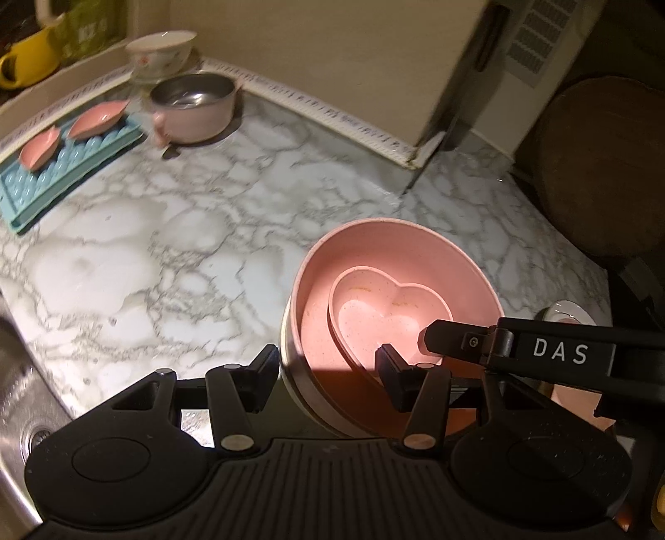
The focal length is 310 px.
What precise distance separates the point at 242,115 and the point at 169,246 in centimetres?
27.3

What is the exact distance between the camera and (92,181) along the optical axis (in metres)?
0.314

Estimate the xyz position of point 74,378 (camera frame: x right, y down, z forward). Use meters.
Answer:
(-0.235, 0.094, 0.202)

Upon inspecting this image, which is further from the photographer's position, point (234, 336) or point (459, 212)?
point (459, 212)

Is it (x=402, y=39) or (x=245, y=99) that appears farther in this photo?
(x=245, y=99)

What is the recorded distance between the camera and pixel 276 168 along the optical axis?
0.393 m

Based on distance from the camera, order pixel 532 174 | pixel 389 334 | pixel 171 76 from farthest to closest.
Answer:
pixel 532 174
pixel 171 76
pixel 389 334

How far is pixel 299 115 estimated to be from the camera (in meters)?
0.397

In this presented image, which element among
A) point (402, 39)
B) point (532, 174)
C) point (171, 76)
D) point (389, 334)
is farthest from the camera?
point (532, 174)

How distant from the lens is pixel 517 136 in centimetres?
46.7

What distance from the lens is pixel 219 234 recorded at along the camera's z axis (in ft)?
1.048

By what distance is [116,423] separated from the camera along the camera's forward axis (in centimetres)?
5.7

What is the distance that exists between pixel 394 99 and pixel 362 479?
0.384 meters

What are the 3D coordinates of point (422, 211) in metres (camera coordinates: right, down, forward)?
(0.129, -0.090, 0.417)

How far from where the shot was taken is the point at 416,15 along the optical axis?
0.238 meters

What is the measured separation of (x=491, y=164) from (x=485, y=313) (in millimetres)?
507

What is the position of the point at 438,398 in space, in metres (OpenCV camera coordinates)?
(0.030, 0.033, 0.077)

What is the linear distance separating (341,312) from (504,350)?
0.090 m

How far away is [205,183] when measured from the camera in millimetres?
353

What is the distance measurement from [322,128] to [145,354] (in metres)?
0.351

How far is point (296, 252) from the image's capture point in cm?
33.1

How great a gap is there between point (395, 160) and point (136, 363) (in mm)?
368
